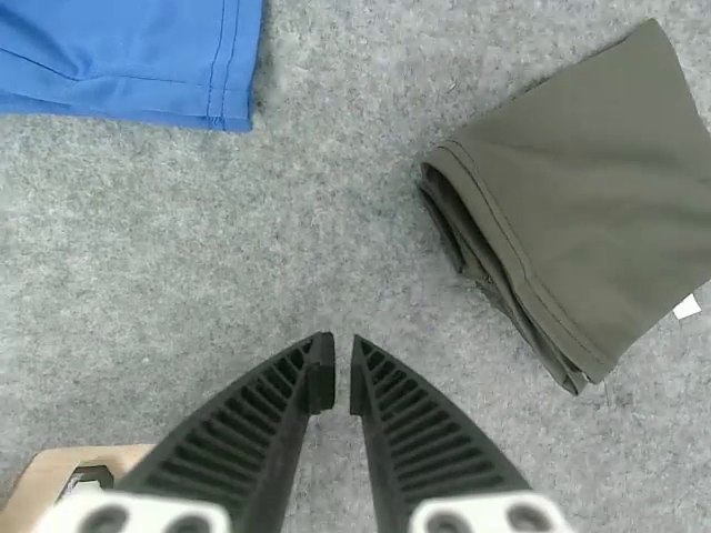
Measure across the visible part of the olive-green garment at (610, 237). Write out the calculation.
True span ≈ 14.8 cm
Edge pixels: (527, 92), (658, 320)
Span in pixels = √((658 - 527)² + (320 - 92)²) = 263 px
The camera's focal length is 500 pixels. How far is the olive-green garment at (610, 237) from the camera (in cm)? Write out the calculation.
Depth = focal length · true span / span in pixels = 500 · 14.8 / 263 = 28.1 cm
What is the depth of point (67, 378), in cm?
24.0
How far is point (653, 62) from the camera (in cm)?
29.5
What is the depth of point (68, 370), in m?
0.24
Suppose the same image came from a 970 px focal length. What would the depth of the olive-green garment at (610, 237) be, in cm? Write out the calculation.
Depth = focal length · true span / span in pixels = 970 · 14.8 / 263 = 54.6 cm
